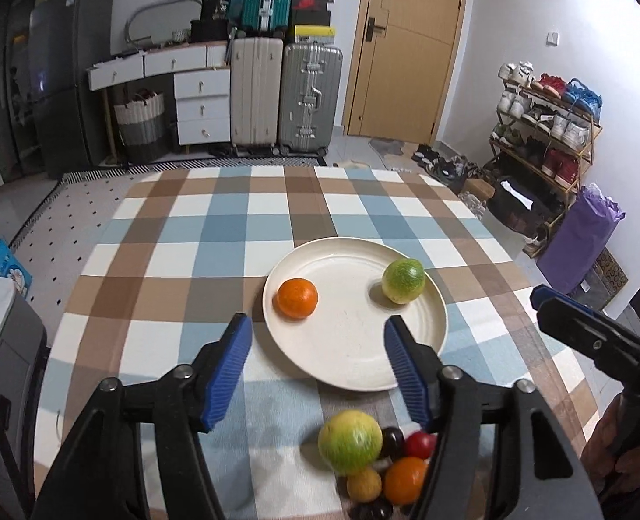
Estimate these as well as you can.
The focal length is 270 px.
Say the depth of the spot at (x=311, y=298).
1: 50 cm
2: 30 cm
2: 30 cm
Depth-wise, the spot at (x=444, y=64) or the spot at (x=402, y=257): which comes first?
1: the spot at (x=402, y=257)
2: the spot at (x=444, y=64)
1: the spot at (x=402, y=257)
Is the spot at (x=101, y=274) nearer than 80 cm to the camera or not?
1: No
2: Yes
2: Yes
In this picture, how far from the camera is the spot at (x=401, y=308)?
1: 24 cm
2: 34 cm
2: 34 cm
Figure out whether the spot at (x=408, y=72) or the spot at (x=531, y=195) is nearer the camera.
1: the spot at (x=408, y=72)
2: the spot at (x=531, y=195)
2: the spot at (x=531, y=195)
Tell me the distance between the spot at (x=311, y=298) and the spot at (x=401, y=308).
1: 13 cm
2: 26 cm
1: 13 cm
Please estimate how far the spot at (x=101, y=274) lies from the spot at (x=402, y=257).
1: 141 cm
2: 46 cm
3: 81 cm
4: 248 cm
2: 46 cm
